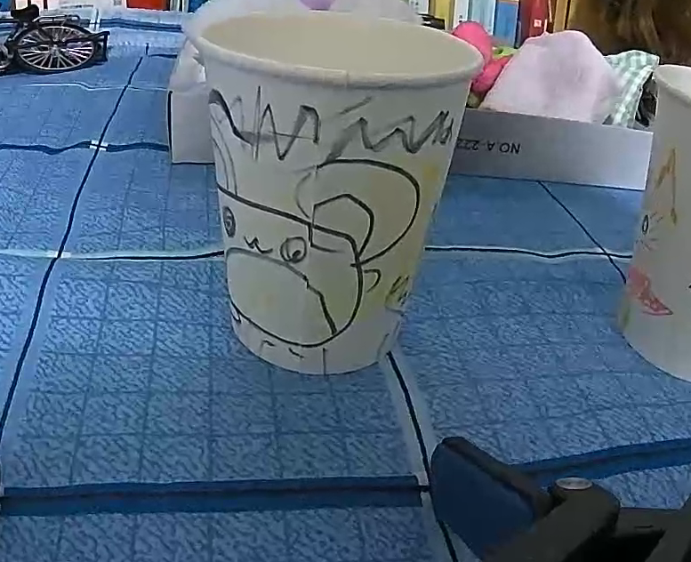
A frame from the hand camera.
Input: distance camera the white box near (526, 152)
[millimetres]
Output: 322 millimetres.
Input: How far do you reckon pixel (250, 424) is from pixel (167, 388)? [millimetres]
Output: 26 millimetres.
